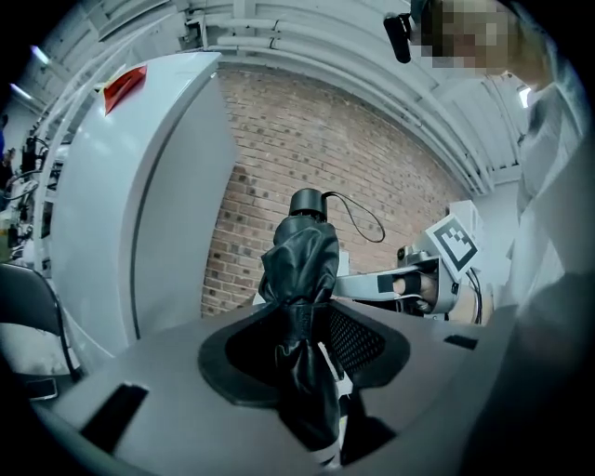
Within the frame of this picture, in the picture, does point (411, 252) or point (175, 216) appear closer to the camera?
point (411, 252)

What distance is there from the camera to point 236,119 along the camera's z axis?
2.396ft

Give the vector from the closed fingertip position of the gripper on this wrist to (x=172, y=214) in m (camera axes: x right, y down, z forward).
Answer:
(-0.364, -0.117, 0.211)

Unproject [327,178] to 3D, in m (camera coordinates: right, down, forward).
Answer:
(0.196, -0.378, 0.856)

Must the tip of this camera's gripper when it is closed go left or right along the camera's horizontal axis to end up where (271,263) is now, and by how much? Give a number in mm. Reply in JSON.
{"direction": "left", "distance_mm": 26}

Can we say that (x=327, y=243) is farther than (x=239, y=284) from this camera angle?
No

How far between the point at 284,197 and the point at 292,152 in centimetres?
30.2

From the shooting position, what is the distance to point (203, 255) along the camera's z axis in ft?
1.959

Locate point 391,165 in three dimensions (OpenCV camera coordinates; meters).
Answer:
(0.786, -0.589, 0.969)

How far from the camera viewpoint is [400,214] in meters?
0.986

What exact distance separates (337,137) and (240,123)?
0.672 meters

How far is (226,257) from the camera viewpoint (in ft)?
2.453

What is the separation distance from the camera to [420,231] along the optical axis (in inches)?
41.26

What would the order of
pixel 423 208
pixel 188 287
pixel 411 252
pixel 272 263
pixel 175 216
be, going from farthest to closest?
pixel 423 208, pixel 188 287, pixel 175 216, pixel 411 252, pixel 272 263

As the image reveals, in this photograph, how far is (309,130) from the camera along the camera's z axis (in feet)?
2.710

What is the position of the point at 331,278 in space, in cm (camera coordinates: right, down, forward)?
(2.4, 2.9, 9.4)

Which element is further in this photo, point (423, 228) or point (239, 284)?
point (423, 228)

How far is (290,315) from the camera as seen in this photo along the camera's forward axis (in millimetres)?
85

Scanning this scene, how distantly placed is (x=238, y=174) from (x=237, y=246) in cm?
42.5

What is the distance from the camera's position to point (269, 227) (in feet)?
2.605

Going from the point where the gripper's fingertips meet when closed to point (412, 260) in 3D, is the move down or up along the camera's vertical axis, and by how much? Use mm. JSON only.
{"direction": "up", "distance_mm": 24}

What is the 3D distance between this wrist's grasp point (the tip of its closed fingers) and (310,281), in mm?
31

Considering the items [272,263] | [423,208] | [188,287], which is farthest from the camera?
[423,208]

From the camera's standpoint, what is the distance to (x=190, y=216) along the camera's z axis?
0.419m

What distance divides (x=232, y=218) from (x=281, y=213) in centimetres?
27.8

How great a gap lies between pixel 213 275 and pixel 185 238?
396 millimetres

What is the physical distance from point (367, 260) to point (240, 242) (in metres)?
0.849
